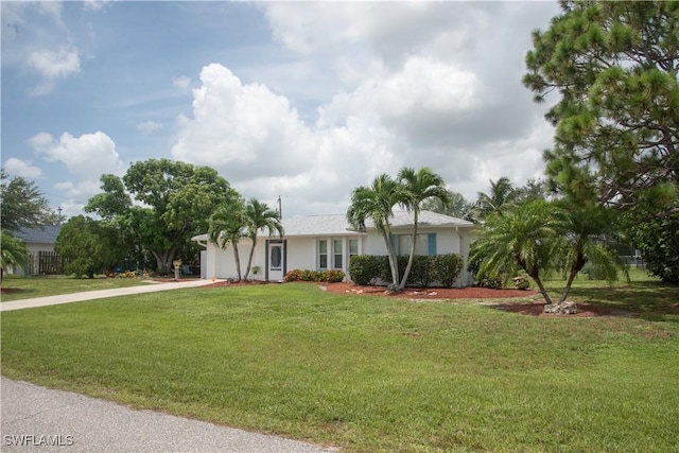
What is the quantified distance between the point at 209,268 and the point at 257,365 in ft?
73.4

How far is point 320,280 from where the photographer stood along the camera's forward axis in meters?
23.5

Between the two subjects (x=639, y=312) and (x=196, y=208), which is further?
(x=196, y=208)

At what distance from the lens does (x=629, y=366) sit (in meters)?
7.38

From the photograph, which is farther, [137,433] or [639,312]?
[639,312]

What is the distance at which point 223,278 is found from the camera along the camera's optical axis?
28.1 meters

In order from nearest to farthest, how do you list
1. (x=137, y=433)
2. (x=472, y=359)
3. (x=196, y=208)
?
(x=137, y=433)
(x=472, y=359)
(x=196, y=208)

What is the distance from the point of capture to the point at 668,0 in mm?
11195

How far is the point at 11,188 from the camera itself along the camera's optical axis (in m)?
34.1

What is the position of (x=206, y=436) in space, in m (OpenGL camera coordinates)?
(-1.21, -1.91, -4.60)

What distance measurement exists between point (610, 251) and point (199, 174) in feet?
85.9

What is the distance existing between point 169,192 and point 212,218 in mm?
9221

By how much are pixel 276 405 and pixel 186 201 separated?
26.9 m

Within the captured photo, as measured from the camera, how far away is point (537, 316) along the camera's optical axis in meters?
12.0

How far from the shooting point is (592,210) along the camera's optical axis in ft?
39.4

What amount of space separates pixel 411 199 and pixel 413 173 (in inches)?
38.7

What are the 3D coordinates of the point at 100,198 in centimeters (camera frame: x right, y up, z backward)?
(-1504, 173, -3178)

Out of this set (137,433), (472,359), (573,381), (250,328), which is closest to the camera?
(137,433)

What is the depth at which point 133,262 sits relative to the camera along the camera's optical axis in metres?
33.8

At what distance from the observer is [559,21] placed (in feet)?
45.7

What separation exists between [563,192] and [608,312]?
10.7 feet

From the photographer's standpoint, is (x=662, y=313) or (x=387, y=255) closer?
(x=662, y=313)

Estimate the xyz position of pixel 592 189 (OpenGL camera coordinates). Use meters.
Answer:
(5.76, 0.84, -11.50)
